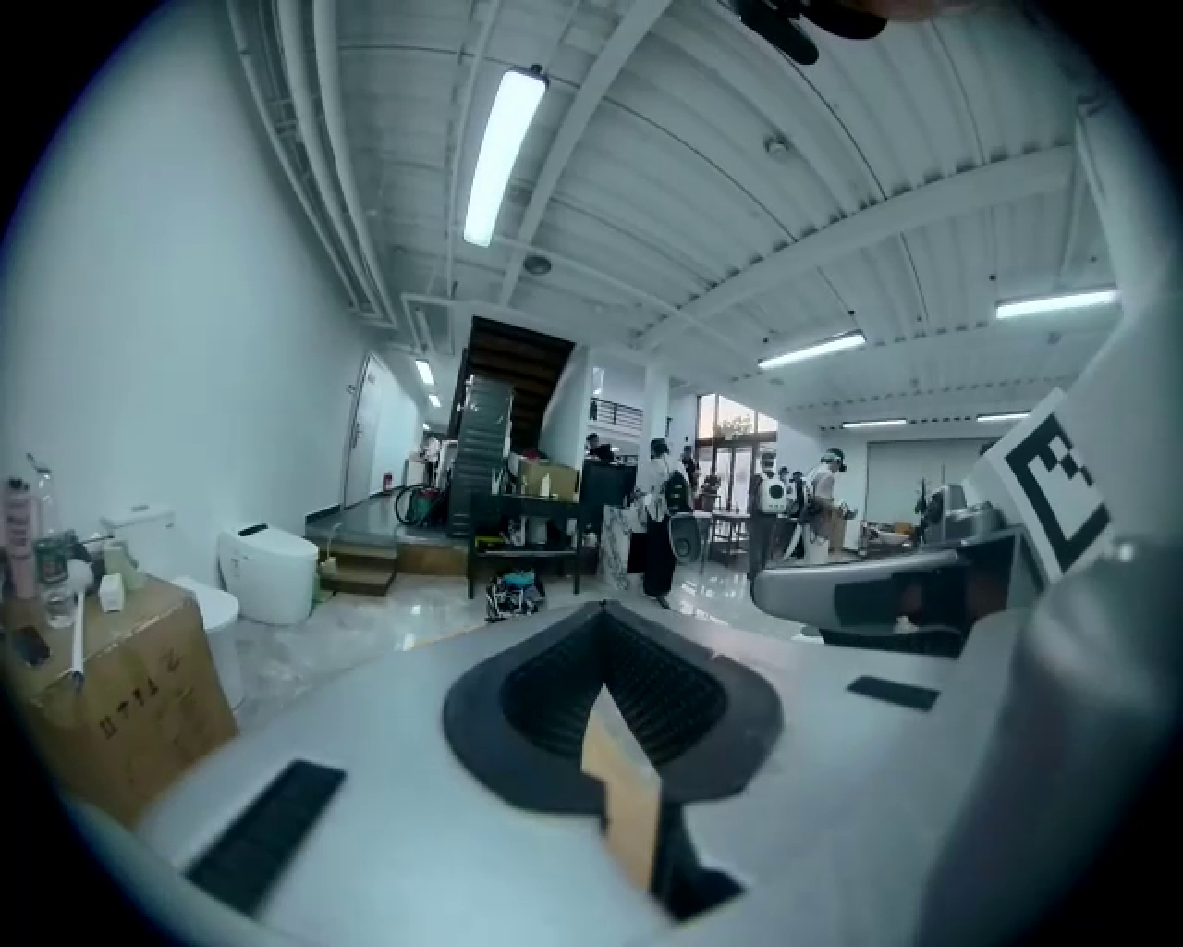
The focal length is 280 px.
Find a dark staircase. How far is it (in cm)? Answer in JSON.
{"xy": [529, 378], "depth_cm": 372.8}
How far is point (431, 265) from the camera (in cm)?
203.8
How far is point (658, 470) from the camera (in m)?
2.61
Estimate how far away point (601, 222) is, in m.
1.61
